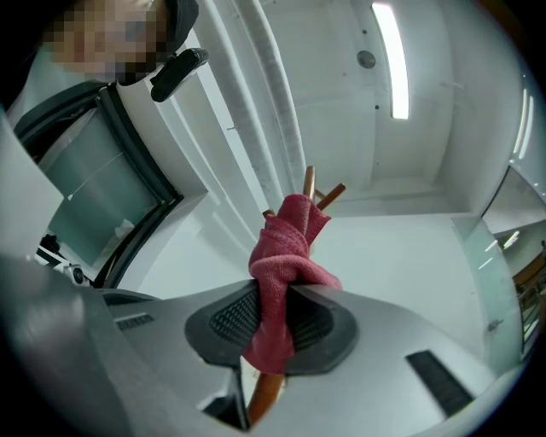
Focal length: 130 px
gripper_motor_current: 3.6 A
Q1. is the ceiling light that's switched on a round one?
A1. no, it's a long strip

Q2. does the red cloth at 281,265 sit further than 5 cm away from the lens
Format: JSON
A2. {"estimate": true}

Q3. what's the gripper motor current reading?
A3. 3.6 A

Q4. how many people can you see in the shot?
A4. One person is partly visible at the top left.

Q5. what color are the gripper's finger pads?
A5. black

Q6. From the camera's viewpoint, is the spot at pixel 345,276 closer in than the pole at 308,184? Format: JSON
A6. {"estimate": false}

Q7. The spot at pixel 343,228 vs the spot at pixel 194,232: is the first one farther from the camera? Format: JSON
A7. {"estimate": true}

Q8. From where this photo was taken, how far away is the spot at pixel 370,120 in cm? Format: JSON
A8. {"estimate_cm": 121.3}

